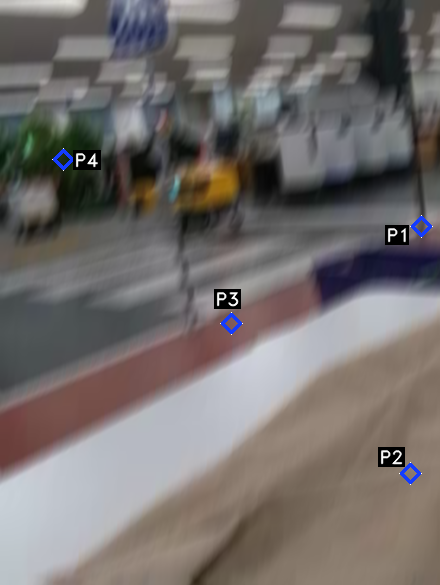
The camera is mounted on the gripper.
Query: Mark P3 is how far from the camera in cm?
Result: 383 cm
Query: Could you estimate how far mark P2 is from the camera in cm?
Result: 40 cm
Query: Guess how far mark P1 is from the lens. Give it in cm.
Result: 565 cm
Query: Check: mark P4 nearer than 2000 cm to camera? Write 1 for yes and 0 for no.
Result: 1
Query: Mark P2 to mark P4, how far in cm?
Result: 1053 cm
